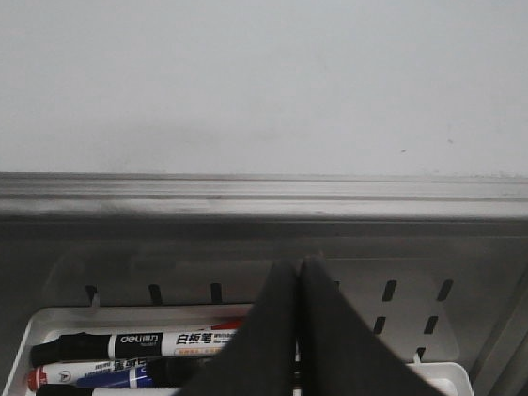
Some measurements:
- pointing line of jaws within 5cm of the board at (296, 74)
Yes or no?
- yes
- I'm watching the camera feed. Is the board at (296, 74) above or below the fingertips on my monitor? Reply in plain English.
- In the picture, the board at (296, 74) is above the fingertips.
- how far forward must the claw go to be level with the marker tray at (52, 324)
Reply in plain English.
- Along the gripper's pointing direction, the marker tray at (52, 324) lies ahead of the fingertips by 15.6cm.
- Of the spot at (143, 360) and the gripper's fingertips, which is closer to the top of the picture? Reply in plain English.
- The gripper's fingertips are closer to the top edge than the spot at (143, 360).
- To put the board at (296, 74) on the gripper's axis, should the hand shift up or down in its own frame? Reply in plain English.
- In the gripper frame, pointing straight at the board at (296, 74) requires the gripper to move up.
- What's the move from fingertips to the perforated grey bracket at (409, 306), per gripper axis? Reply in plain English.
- The move that takes the tool tip to the perforated grey bracket at (409, 306), in its own frame, is 8.0cm to the right, 13.6cm down and 17.4cm forward.
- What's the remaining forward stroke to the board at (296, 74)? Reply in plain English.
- In the gripper's forward direction, the gap from the tips to the board at (296, 74) measures 11.4cm.
